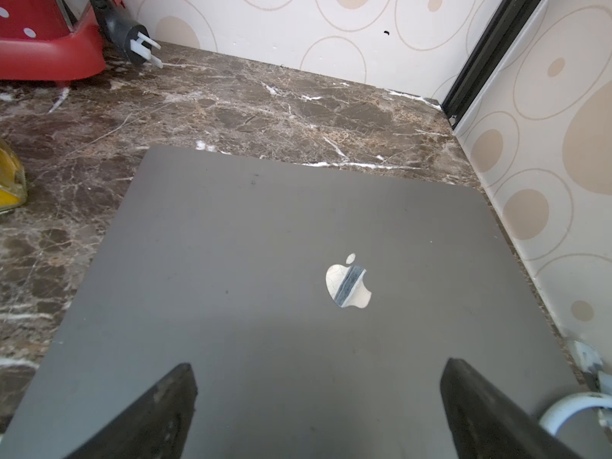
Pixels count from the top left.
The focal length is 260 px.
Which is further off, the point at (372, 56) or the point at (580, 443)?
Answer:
The point at (372, 56) is more distant.
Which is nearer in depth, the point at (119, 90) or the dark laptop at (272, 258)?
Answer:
Should be the dark laptop at (272, 258).
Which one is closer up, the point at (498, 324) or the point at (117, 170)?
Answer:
The nearer one is the point at (498, 324).
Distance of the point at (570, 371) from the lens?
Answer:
6.4 in.
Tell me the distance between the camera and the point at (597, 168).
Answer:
9.2 in, roughly.
